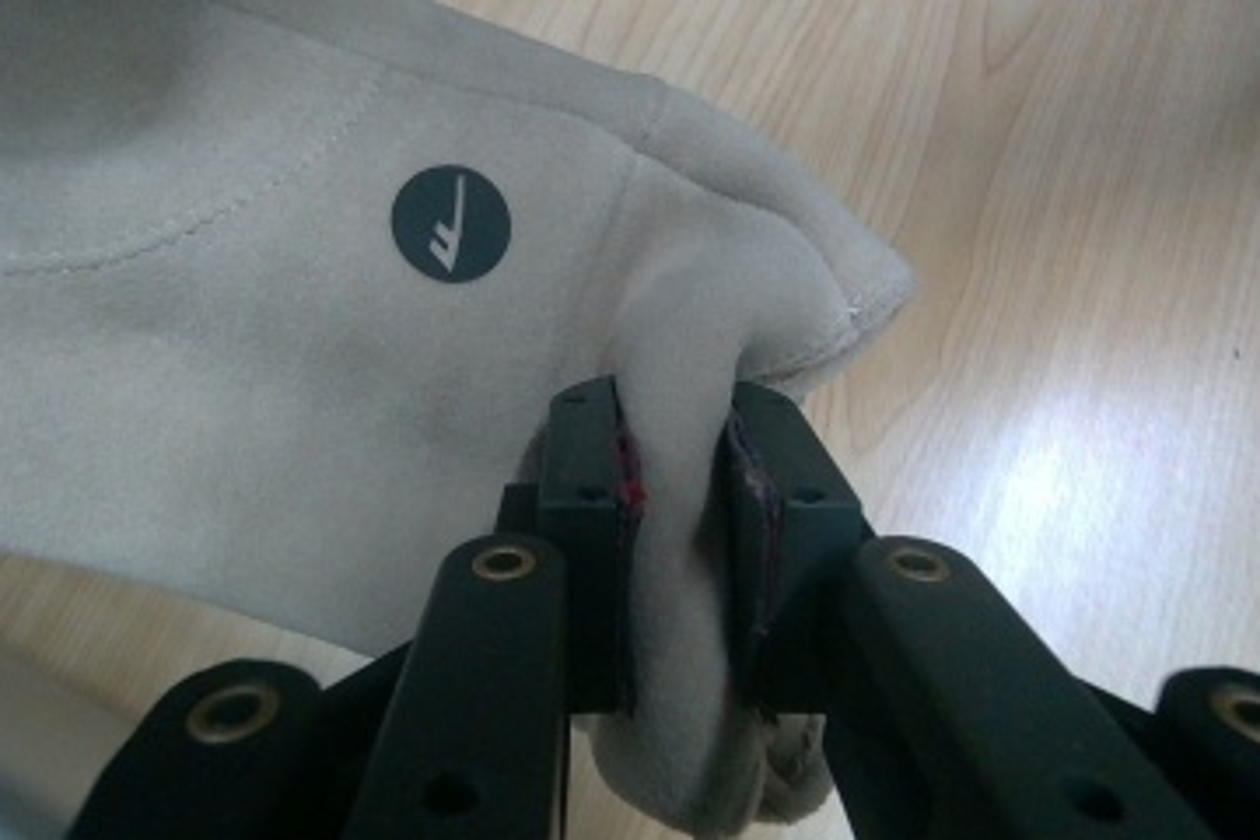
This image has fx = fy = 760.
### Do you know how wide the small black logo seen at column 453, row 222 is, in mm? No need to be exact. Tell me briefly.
22 mm

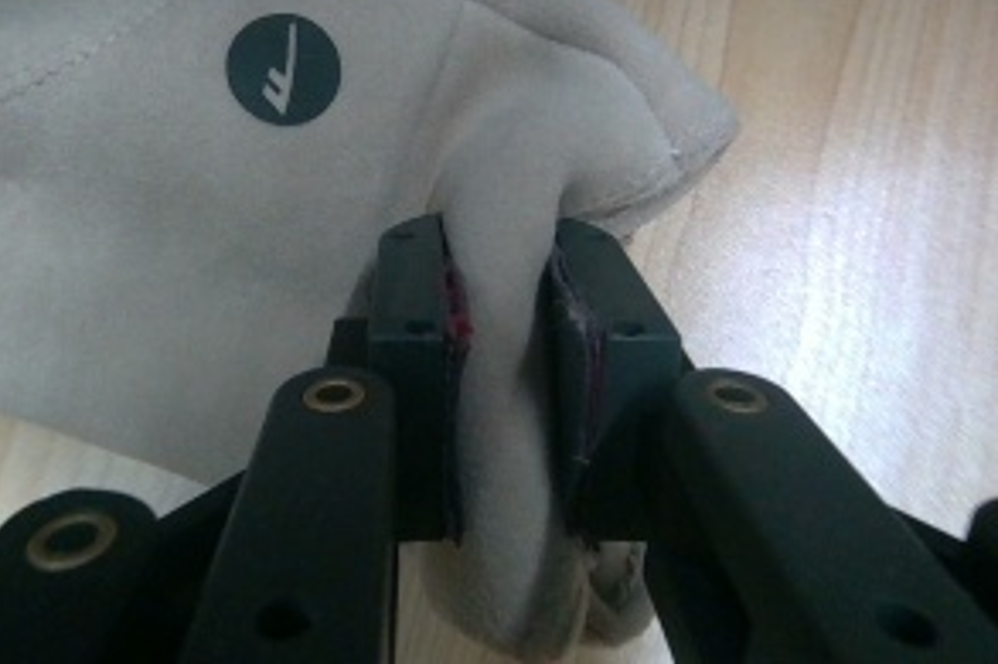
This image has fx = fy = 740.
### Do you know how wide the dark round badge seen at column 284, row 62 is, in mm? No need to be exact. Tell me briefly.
20 mm

